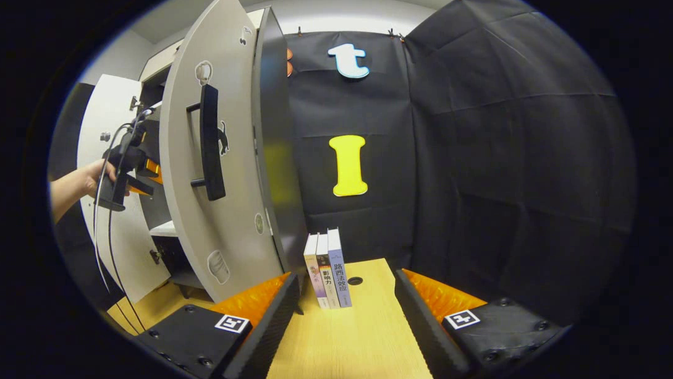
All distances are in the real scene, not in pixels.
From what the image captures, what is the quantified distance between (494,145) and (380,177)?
1.831 feet

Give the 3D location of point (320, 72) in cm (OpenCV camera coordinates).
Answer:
(-8.5, -64.9, 80.9)

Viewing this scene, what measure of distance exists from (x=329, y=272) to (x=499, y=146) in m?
0.71

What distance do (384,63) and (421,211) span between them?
0.93m

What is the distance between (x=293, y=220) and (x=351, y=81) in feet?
2.57

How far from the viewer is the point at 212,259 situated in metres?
0.20

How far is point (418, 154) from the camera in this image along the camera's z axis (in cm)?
92.6

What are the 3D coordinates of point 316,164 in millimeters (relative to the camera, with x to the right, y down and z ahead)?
(-92, -125, 874)

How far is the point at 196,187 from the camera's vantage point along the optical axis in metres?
0.19

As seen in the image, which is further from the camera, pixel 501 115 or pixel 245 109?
pixel 501 115

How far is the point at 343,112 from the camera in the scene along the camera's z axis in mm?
860

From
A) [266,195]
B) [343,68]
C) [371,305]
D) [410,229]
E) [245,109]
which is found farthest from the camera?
[410,229]

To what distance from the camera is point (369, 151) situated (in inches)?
35.80

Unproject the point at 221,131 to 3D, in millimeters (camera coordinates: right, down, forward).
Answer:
(-175, -99, 250)

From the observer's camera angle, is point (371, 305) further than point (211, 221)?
Yes

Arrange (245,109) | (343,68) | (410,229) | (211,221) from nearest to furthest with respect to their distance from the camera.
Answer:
1. (211,221)
2. (245,109)
3. (343,68)
4. (410,229)

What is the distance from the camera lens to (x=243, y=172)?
328mm

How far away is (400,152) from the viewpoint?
0.93 metres

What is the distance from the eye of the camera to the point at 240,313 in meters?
0.08

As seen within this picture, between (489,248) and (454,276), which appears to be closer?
(489,248)

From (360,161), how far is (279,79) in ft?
1.80

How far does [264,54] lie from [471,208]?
0.91 m

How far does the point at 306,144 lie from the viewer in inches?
33.58
